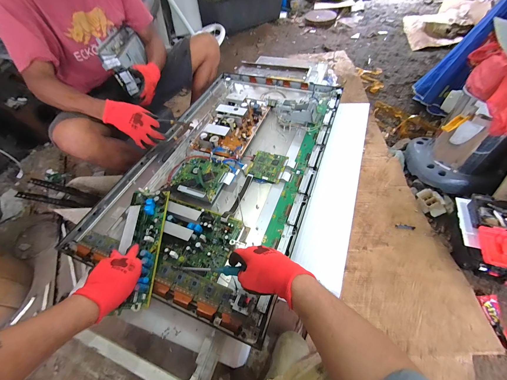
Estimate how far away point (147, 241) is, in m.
0.541
